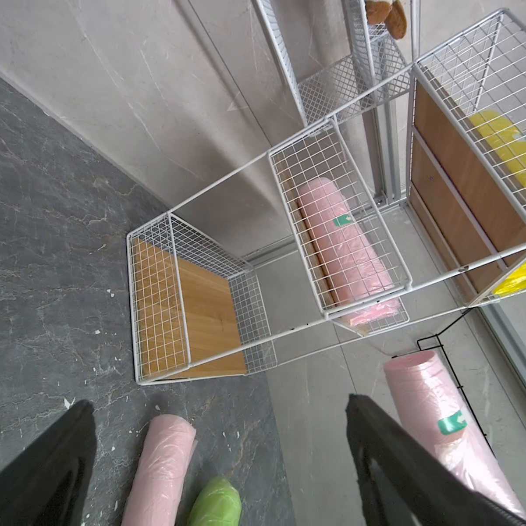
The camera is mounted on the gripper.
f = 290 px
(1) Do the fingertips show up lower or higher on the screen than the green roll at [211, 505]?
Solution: Higher.
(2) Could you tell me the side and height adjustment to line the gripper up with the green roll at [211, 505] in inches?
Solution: Left 0.6 in, down 12.8 in.
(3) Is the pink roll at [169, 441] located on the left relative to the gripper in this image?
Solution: Yep.
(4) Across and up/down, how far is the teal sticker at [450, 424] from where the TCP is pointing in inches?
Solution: Right 6.2 in, down 4.1 in.
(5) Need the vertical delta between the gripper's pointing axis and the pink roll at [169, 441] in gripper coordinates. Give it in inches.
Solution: Down 9.0 in.
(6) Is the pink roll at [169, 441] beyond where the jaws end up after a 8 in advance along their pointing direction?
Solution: Nope.
